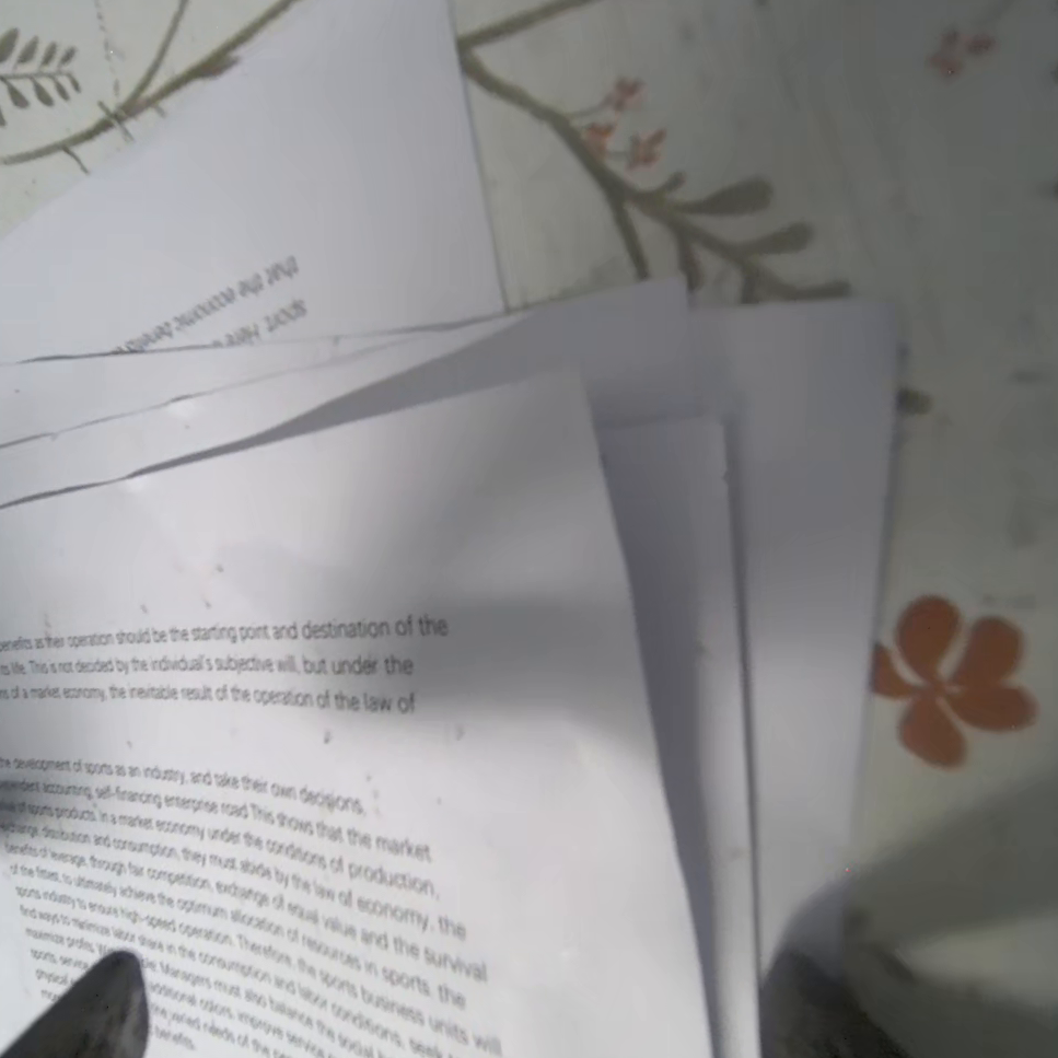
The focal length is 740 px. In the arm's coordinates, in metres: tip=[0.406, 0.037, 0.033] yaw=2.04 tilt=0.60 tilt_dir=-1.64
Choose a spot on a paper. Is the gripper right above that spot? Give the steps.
Paper: pixel (386, 885)
Spot straight below the gripper: (523, 901)
Error right in the picture ≈ -0.026 m
Error up in the picture ≈ -0.005 m (measured in the arm's xy plane; from this camera angle, the point appears above the landing spot)
Picture right, in the arm's axes = (cos(yaw), sin(yaw)) = (cos(2.04), sin(2.04)) = (-0.452, 0.892)
Picture up, in the arm's axes = (-sin(yaw), cos(yaw)) = (-0.892, -0.452)
Move = error right × picture right + error up × picture up = -0.026 × (-0.452, 0.892) + (-0.005) × (-0.892, -0.452) = (0.016, -0.021) m
New position = tip + move = (0.406, 0.037) + (0.016, -0.021) = (0.422, 0.016) m
Length of the move = √(0.016² + (-0.021)²) = 0.026 m
Lined up (within 0.02 m)? 0.026 ≥ 0.02, so no
